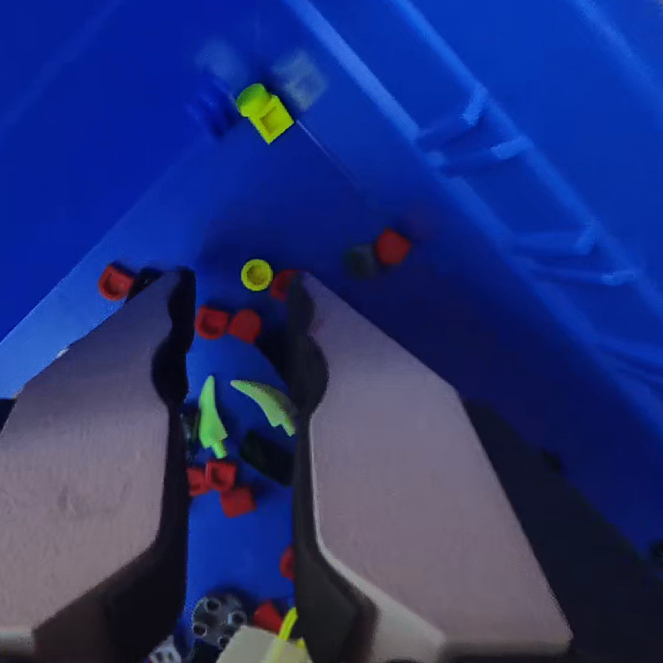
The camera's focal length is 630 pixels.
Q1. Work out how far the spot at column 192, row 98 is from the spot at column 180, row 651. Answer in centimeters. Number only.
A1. 14.8

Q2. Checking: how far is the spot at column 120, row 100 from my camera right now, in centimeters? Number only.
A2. 9.9

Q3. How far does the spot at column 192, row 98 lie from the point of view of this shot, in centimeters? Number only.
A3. 12.6

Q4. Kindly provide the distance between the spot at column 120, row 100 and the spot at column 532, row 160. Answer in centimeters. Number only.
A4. 6.4

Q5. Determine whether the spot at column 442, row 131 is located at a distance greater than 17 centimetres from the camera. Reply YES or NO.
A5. NO

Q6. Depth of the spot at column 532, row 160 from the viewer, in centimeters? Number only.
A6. 8.7

